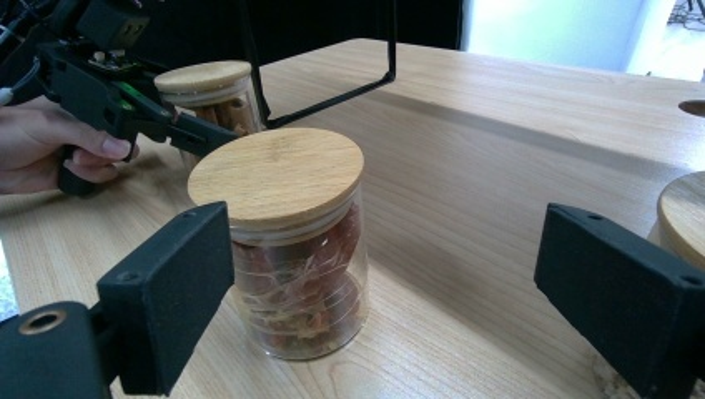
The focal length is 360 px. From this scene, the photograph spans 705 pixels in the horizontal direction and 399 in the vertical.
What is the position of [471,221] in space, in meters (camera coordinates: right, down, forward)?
(0.078, 0.014, 0.233)

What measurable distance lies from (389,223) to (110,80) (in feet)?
0.677

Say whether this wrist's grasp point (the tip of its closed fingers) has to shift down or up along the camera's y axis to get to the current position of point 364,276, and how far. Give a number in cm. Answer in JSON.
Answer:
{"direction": "down", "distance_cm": 2.8}

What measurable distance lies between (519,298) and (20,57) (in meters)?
0.320

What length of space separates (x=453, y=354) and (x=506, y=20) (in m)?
1.838

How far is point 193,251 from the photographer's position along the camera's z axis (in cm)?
7.5

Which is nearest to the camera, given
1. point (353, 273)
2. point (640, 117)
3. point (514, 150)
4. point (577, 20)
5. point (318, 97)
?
point (353, 273)

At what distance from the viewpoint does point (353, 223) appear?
5.53 inches

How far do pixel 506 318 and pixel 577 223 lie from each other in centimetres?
10.7

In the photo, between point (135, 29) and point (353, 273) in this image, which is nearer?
point (353, 273)

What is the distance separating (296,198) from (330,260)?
0.096 feet

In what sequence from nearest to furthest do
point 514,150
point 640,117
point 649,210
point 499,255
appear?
point 499,255
point 649,210
point 514,150
point 640,117

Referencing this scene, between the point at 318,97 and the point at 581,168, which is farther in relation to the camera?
the point at 318,97

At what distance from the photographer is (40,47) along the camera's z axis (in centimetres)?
21.9

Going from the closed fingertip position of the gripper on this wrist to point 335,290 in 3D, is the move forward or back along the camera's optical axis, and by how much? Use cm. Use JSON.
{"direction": "forward", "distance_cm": 3.3}

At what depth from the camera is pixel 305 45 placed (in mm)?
1468

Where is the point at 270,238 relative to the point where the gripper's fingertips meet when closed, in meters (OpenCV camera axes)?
(-0.036, 0.005, 0.009)

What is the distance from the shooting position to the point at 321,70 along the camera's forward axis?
0.542m

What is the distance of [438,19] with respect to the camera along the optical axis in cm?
149.9

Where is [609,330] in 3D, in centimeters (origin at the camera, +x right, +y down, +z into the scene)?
(5.5, 2.7, 7.5)

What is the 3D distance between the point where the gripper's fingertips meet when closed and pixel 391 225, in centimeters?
12.6

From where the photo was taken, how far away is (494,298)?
184 mm

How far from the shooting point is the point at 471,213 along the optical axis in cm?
24.0

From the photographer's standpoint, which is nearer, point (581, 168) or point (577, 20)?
point (581, 168)

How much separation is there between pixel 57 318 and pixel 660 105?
0.476 meters

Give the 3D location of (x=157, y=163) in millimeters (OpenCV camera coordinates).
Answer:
(-181, -34, 336)

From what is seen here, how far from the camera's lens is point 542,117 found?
352mm
